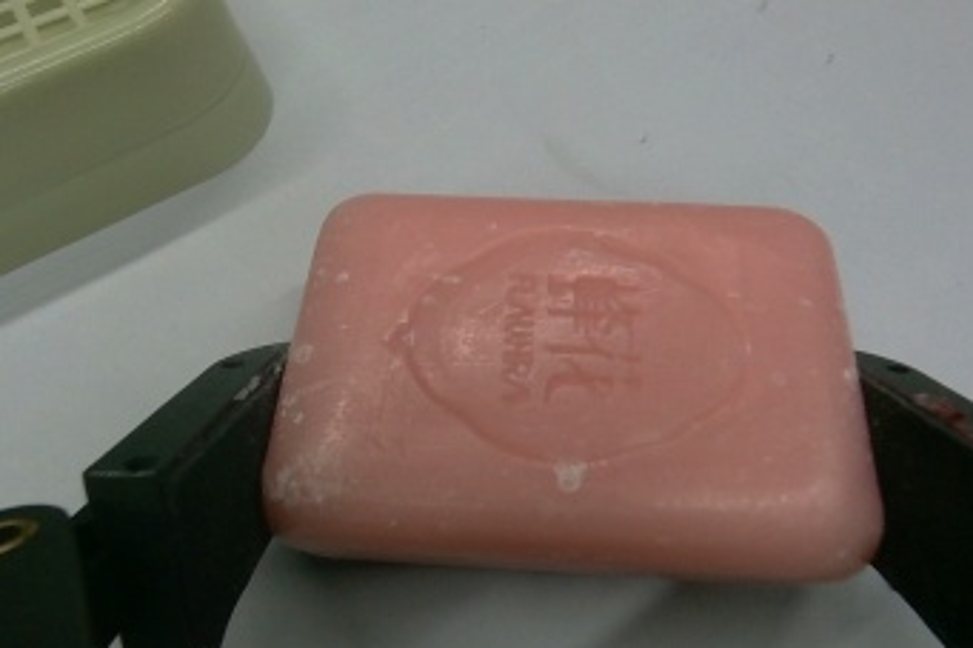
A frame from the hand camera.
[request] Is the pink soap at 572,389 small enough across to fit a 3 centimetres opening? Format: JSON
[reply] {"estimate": false}
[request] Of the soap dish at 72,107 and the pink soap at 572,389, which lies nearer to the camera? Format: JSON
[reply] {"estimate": "pink soap"}
